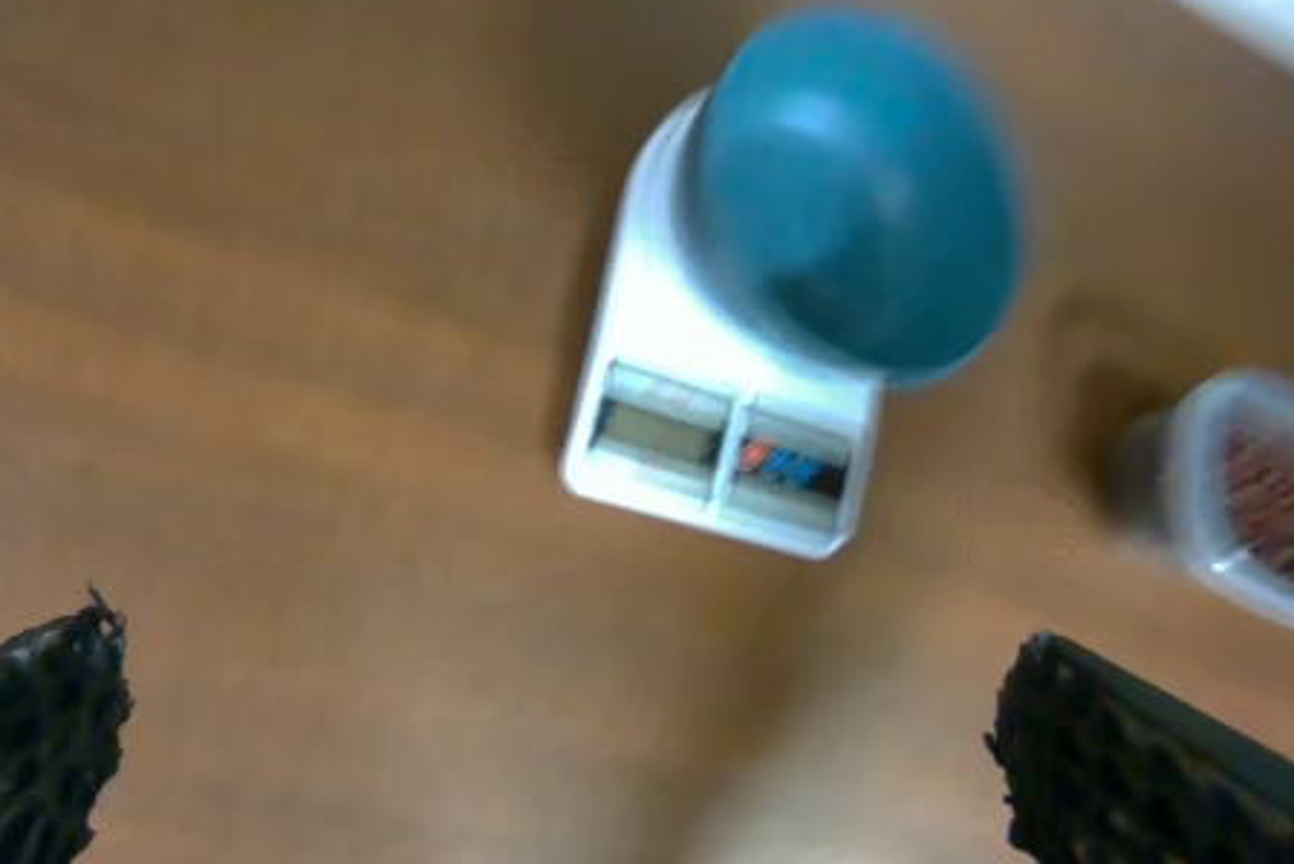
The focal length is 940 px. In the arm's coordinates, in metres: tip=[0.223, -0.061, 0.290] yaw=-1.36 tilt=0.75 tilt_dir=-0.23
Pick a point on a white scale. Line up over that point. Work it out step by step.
White scale: pixel (723, 429)
Spot straight below the gripper: (290, 573)
Gap right in the image ≈ 0.191 m
Gap up in the image ≈ 0.067 m
Image right, in the arm's axes = (cos(yaw), sin(yaw)) = (cos(-1.36), sin(-1.36)) = (0.209, -0.978)
Image up, in the arm's axes = (-sin(yaw), cos(yaw)) = (0.978, 0.209)
Move = gap right × image right + gap up × image up = 0.191 × (0.209, -0.978) + 0.067 × (0.978, 0.209) = (0.105, -0.173) m
Target = tip + move = (0.223, -0.061) + (0.105, -0.173) = (0.328, -0.234) m
Length of the move = √(0.105² + (-0.173)²) = 0.202 m
Lined up already (within 0.02 m)? 0.202 ≥ 0.02, so no
